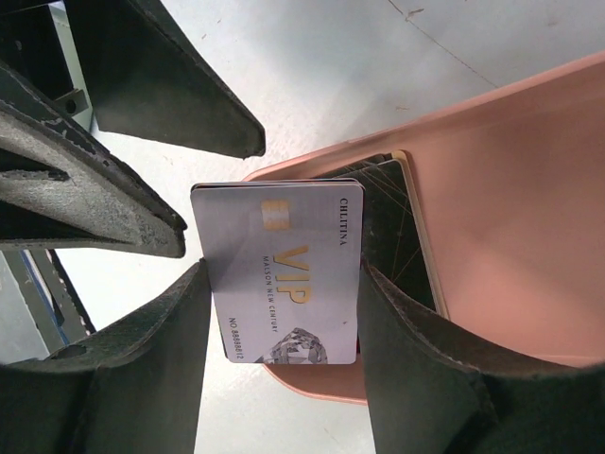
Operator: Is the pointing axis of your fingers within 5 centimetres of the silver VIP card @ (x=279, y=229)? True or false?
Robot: True
